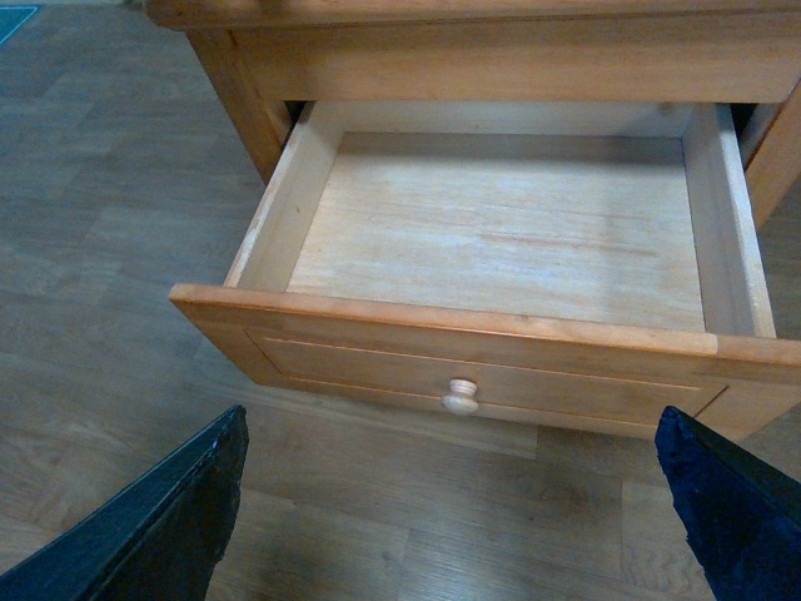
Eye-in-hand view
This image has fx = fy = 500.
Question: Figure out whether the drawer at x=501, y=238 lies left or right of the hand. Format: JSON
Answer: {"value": "right"}

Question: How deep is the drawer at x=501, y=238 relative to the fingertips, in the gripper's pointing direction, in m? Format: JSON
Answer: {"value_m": 0.32}

